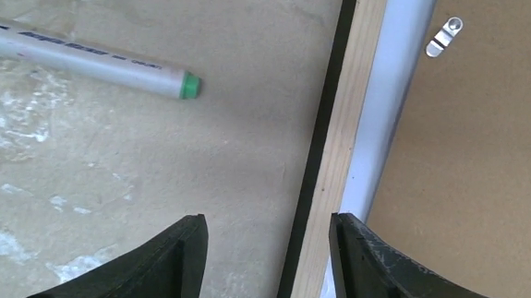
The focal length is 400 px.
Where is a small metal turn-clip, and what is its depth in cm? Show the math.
Position in the image: (454, 24)
Edges: (429, 55), (459, 18)
Apparent size = √((459 − 429)² + (55 − 18)²) = 48 px
True size ≈ 2.6 cm
Distance = focal length × true size / apparent size = 400 × 2.6 / 48 = 21.7 cm
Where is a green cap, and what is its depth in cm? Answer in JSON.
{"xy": [190, 84], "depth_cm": 17.6}
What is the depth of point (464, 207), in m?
0.226
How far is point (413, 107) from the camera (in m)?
0.215
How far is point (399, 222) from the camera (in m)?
0.221
